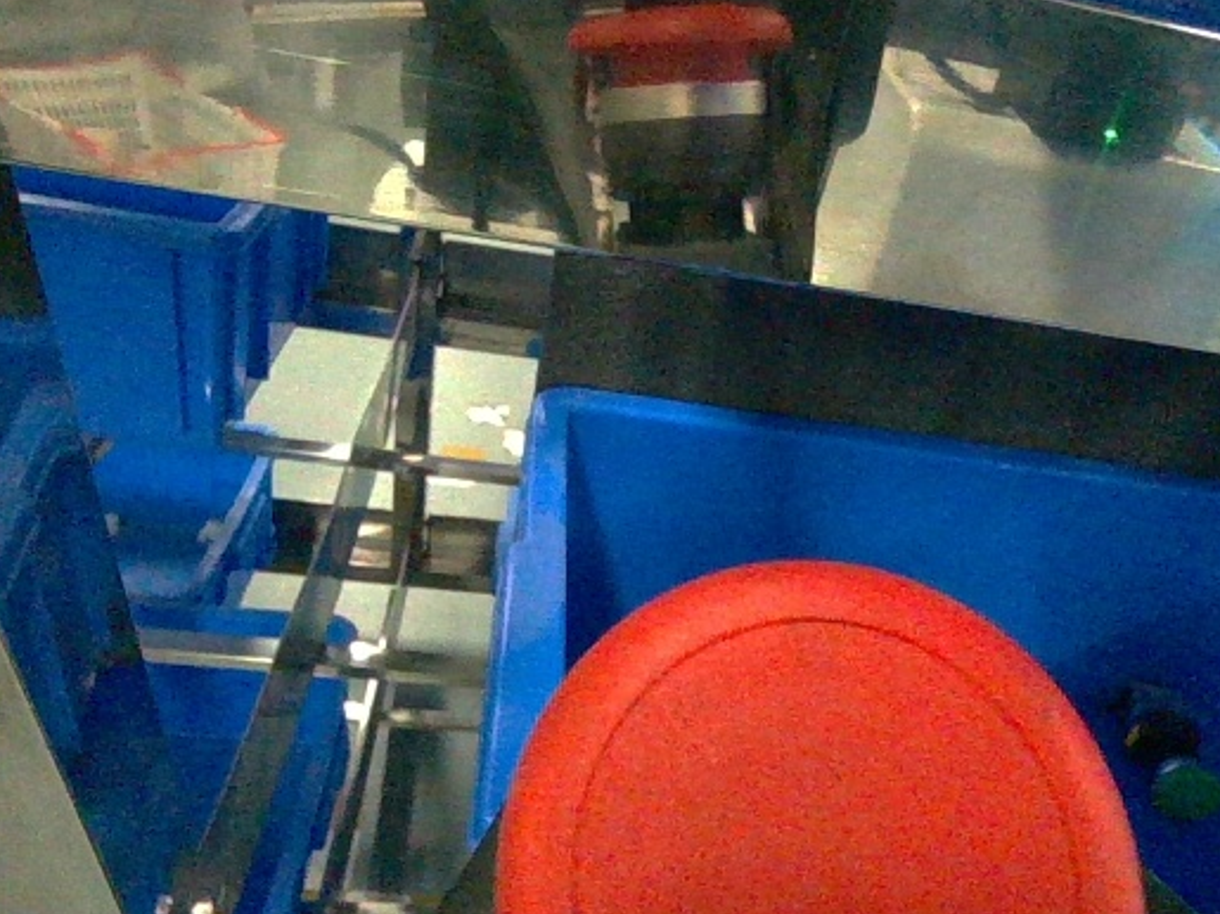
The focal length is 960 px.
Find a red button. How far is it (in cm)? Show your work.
Location: (818, 796)
Edge pixels: (512, 784), (1114, 784)
Size in the image = 1114 - 512 = 602 px
True size: about 3.9 cm
Distance from the camera = focal length * true size / size in the image = 960 * 3.9 / 602 = 6.2 cm
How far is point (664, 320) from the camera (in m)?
0.445
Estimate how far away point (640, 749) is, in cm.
6.4
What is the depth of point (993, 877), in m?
0.064
